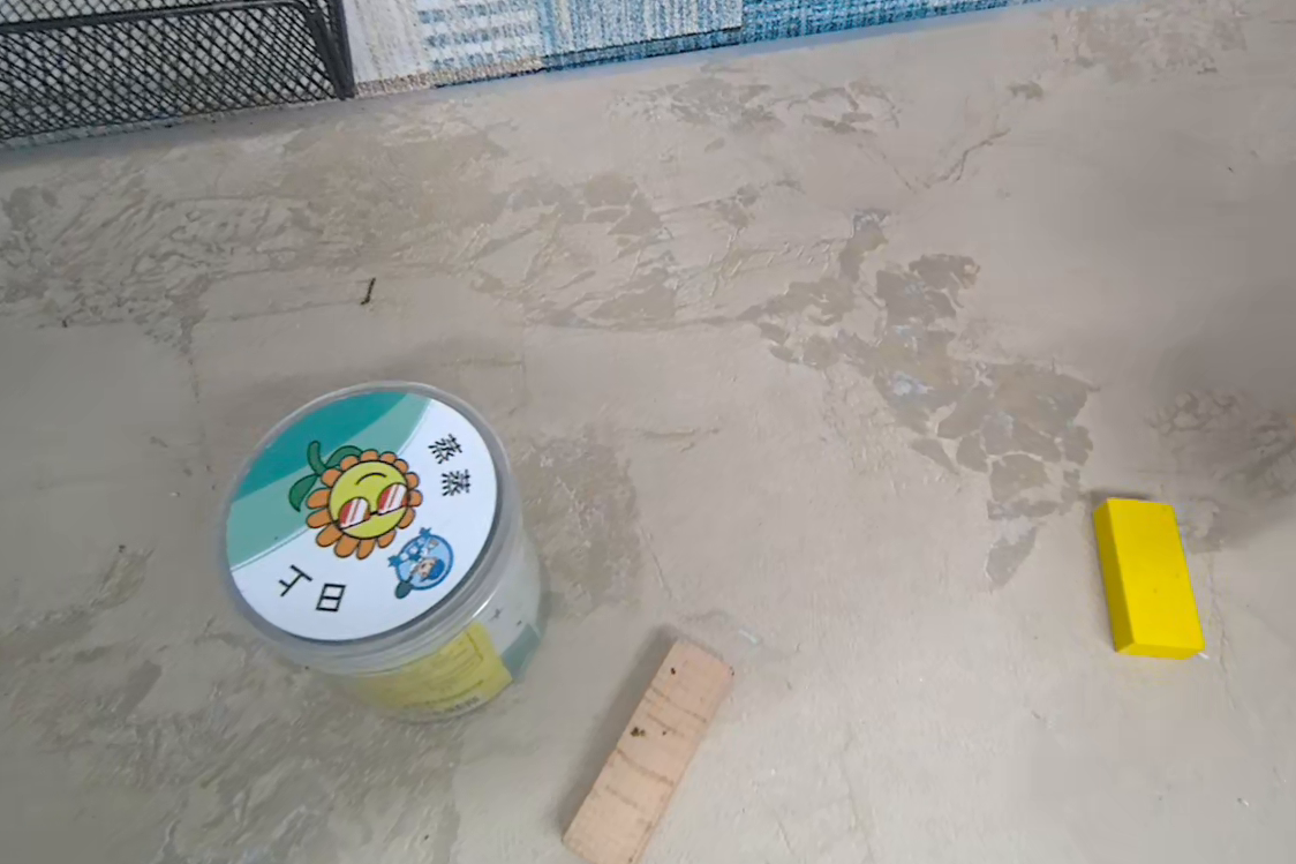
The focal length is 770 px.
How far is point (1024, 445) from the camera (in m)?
0.365
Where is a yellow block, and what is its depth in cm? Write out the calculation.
Location: (1140, 541)
Edges: (1136, 501), (1161, 657)
Span in pixels = sqrt((1161 - 1136)**2 + (657 - 501)**2) = 158 px
True span ~ 6.2 cm
Depth = focal length * true span / span in pixels = 770 * 6.2 / 158 = 30.2 cm
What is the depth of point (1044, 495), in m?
0.353
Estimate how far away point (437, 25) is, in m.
0.447
